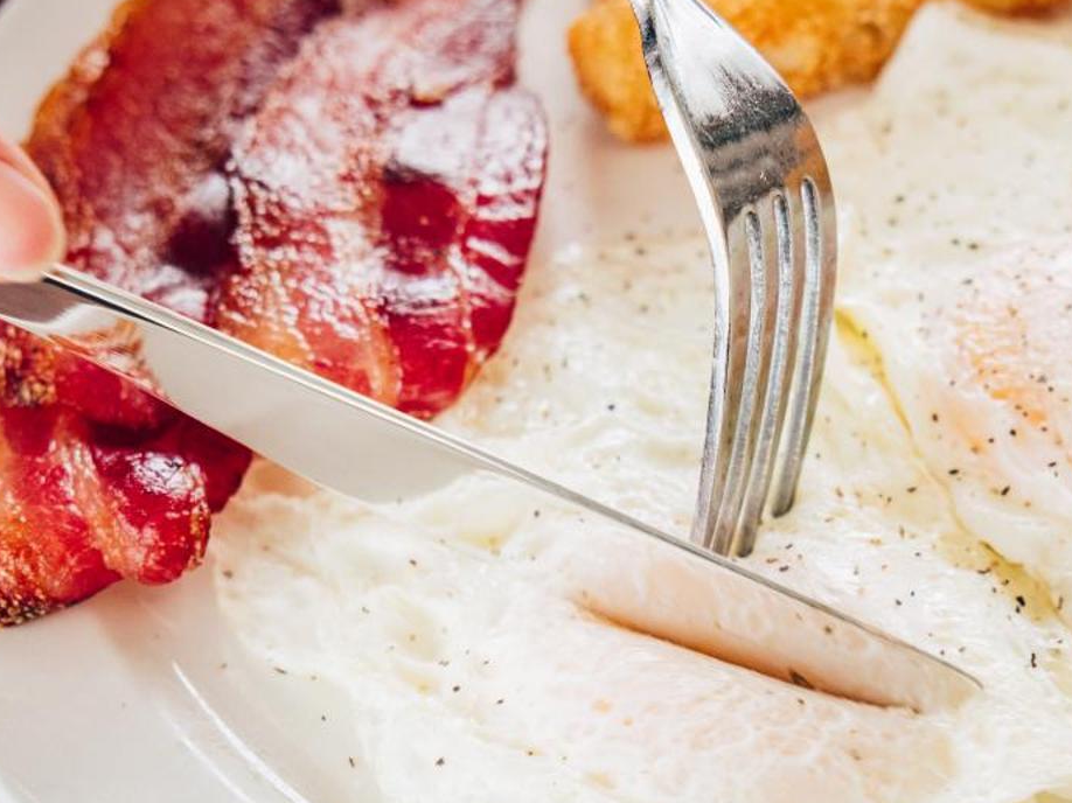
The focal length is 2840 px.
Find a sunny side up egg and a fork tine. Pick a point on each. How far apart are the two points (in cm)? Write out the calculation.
Sunny side up egg: at (640, 703), depth: about 31.7 cm
Fork tine: at (775, 362), depth: about 34.1 cm
Gap in the image plane: about 4.4 cm
Depth gap = 34.1 - 31.7 = 2.4 cm
Distance = sqrt(gap in the image plane^2 + depth gap^2) = sqrt(4.4^2 + 2.4^2) = 5.0 cm
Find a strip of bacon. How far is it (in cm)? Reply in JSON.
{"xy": [171, 173], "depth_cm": 39.2}
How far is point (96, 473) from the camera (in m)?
0.342
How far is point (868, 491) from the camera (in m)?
0.353
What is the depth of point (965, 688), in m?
0.323
